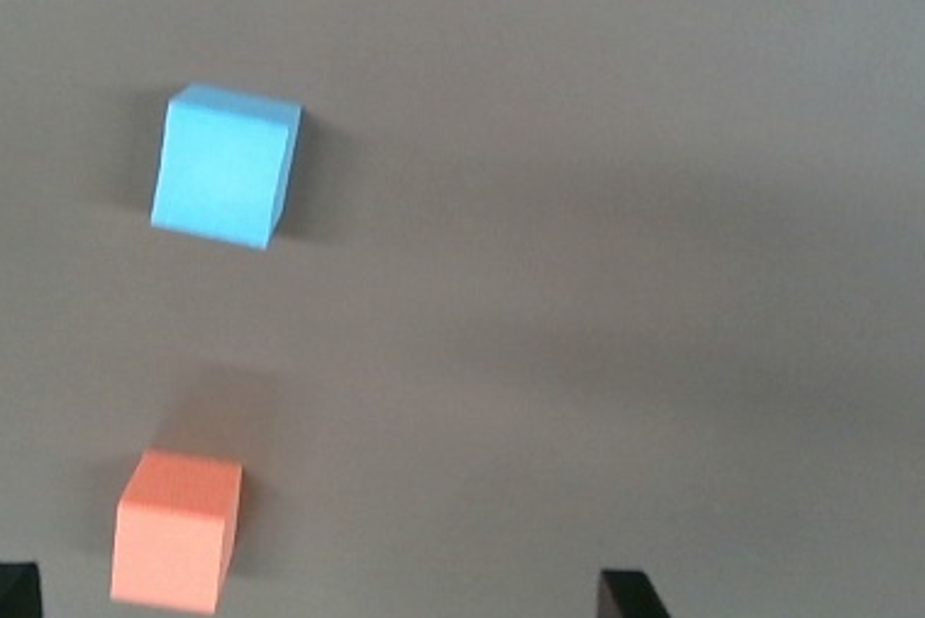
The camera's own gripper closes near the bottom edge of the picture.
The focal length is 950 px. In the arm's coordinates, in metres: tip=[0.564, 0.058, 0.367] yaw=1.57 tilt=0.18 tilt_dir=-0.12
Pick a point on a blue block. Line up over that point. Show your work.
Blue block: at (230, 142)
Spot straight below the gripper: (378, 157)
Error right in the image ~ -0.069 m
Error up in the image ~ 0.020 m
Image right, in the arm's axes = (cos(yaw), sin(yaw)) = (cos(1.57), sin(1.57)) = (0.001, 1.000)
Image up, in the arm's axes = (-sin(yaw), cos(yaw)) = (-1.000, 0.001)
Move = error right * image right + error up * image up = -0.069 * (0.001, 1.000) + 0.020 * (-1.000, 0.001) = (-0.020, -0.069) m
Target = tip + move = (0.564, 0.058) + (-0.020, -0.069) = (0.544, -0.011) m
Length of the move = sqrt((-0.020)**2 + (-0.069)**2) = 0.072 m
Already lined up (within 0.02 m)? 0.072 >= 0.02, so no
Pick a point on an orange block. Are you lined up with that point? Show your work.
Orange block: at (176, 511)
Spot straight below the gripper: (378, 157)
Error right in the image ~ -0.114 m
Error up in the image ~ -0.187 m
Image right, in the arm's axes = (cos(yaw), sin(yaw)) = (cos(1.57), sin(1.57)) = (0.001, 1.000)
Image up, in the arm's axes = (-sin(yaw), cos(yaw)) = (-1.000, 0.001)
Move = error right * image right + error up * image up = -0.114 * (0.001, 1.000) + (-0.187) * (-1.000, 0.001) = (0.187, -0.114) m
Target = tip + move = (0.564, 0.058) + (0.187, -0.114) = (0.751, -0.056) m
Length of the move = sqrt(0.187**2 + (-0.114)**2) = 0.219 m
Lined up (within 0.02 m)? 0.219 >= 0.02, so no
